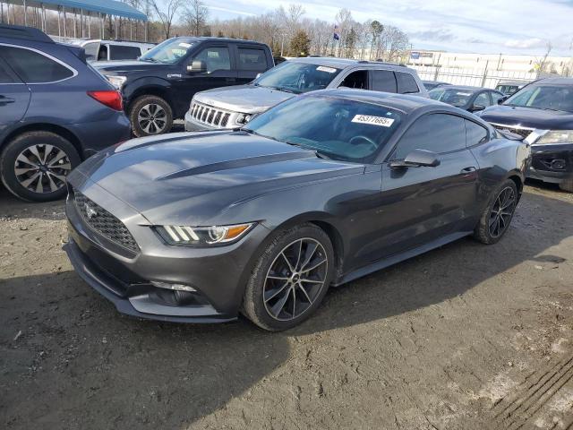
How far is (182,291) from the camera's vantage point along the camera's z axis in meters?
2.73

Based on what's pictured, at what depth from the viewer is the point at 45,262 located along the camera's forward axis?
152 inches

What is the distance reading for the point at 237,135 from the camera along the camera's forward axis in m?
4.16

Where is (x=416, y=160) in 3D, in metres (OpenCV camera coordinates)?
(0.99, -0.41, 3.56)

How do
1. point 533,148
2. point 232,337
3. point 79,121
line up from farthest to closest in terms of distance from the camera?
point 533,148
point 79,121
point 232,337

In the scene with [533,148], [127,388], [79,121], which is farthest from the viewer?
[533,148]

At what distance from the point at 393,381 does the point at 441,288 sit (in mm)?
1505

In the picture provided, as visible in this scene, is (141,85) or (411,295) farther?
(141,85)

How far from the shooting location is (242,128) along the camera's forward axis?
4492 millimetres

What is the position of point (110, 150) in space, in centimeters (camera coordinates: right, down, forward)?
(-138, -50, 367)

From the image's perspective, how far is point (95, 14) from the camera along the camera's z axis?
35.8 meters

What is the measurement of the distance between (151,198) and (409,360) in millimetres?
1945

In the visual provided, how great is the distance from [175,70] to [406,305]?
688 centimetres

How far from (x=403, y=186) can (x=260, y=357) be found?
177cm

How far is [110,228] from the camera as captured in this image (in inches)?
112

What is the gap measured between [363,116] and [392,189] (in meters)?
0.77

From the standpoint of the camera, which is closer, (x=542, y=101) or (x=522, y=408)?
(x=522, y=408)

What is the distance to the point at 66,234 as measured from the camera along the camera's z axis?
444 centimetres

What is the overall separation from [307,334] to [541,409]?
1.47 m

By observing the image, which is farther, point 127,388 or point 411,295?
point 411,295

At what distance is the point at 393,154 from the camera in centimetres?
373

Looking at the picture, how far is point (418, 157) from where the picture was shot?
3570mm

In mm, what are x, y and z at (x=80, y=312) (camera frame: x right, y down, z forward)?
(-1414, 666, 3203)
